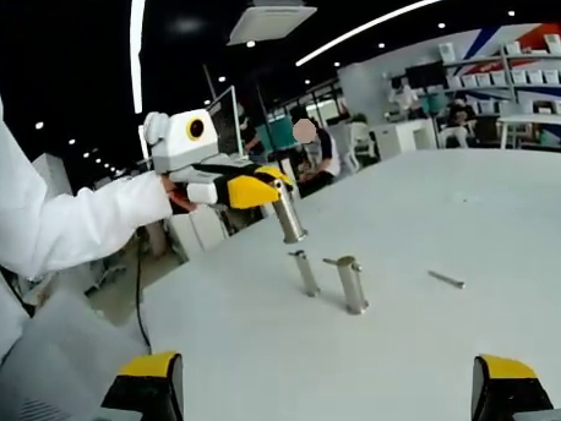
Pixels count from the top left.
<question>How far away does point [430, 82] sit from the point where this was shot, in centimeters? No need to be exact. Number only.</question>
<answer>310</answer>
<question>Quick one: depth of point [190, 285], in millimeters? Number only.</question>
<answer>485</answer>
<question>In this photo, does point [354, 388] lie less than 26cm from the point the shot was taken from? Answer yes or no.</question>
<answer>Yes</answer>
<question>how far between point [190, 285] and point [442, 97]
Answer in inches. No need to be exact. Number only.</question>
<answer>189</answer>
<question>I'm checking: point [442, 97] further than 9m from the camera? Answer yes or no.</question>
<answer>No</answer>
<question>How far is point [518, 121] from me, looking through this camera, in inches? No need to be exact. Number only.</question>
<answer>71</answer>
